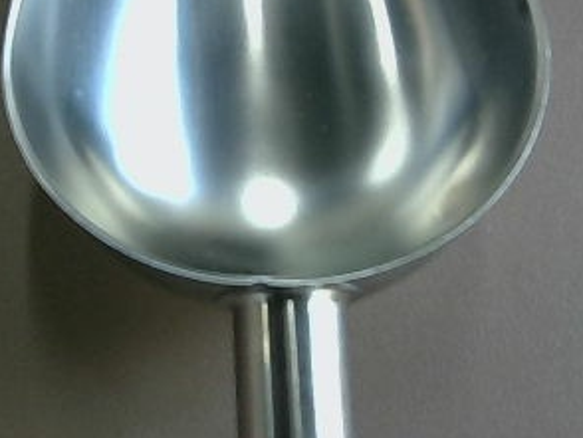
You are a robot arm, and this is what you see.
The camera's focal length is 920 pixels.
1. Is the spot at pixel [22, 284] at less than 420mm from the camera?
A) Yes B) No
A)
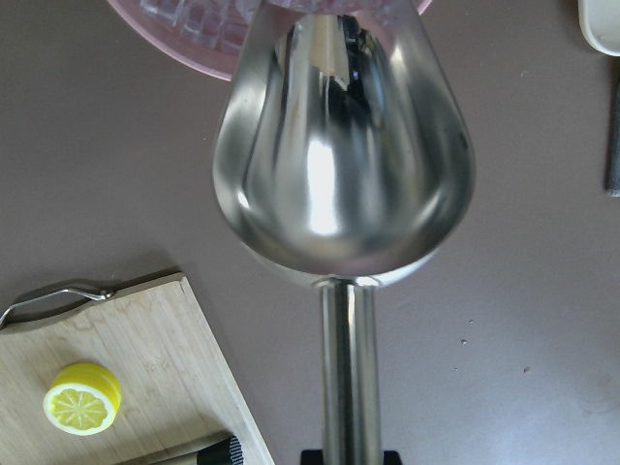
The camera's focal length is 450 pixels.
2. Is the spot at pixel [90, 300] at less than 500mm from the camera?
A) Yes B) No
A)
